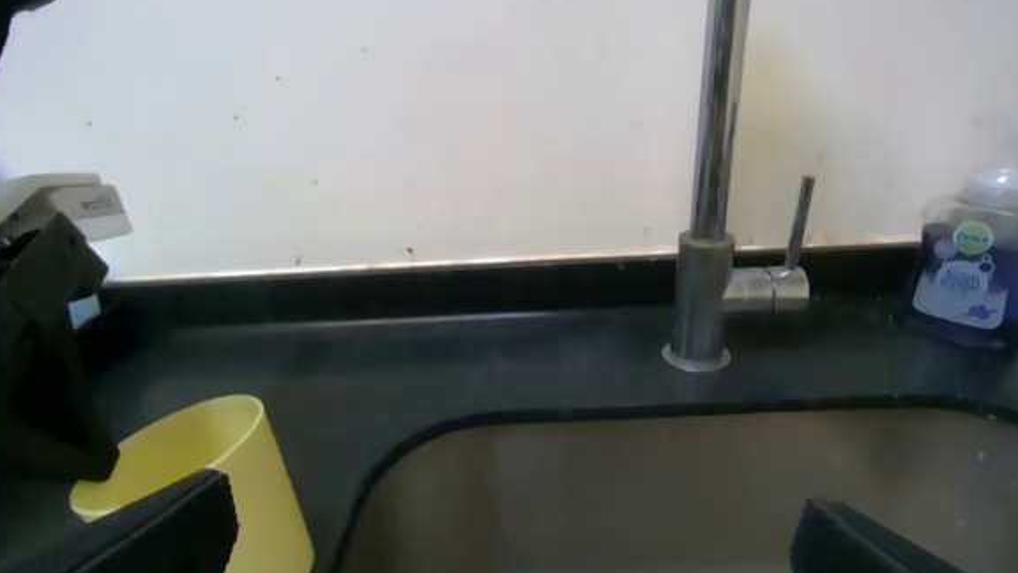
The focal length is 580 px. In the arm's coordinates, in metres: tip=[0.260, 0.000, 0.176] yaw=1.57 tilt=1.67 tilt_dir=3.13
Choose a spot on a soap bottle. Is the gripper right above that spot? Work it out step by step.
Soap bottle: at (987, 255)
Spot straight below the gripper: below the image
Offset right in the image ≈ 0.266 m
Offset up in the image ≈ 0.275 m
Image right, in the arm's axes = (cos(yaw), sin(yaw)) = (cos(1.57), sin(1.57)) = (0.001, 1.000)
Image up, in the arm's axes = (-sin(yaw), cos(yaw)) = (-1.000, 0.001)
Move = offset right × image right + offset up × image up = 0.266 × (0.001, 1.000) + 0.275 × (-1.000, 0.001) = (-0.275, 0.266) m
Target = tip + move = (0.260, 0.000) + (-0.275, 0.266) = (-0.015, 0.266) m
Length of the move = √((-0.275)² + 0.266²) = 0.383 m
Lined up (within 0.02 m)? 0.383 ≥ 0.02, so no
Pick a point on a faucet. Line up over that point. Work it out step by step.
Faucet: at (711, 184)
Spot straight below the gripper: below the image
Offset right in the image ≈ 0.099 m
Offset up in the image ≈ 0.290 m
Image right, in the arm's axes = (cos(yaw), sin(yaw)) = (cos(1.57), sin(1.57)) = (0.001, 1.000)
Image up, in the arm's axes = (-sin(yaw), cos(yaw)) = (-1.000, 0.001)
Move = offset right × image right + offset up × image up = 0.099 × (0.001, 1.000) + 0.290 × (-1.000, 0.001) = (-0.290, 0.099) m
Target = tip + move = (0.260, 0.000) + (-0.290, 0.099) = (-0.030, 0.099) m
Length of the move = √((-0.290)² + 0.099²) = 0.306 m
Lined up to begin with (within 0.02 m)? 0.306 ≥ 0.02, so no
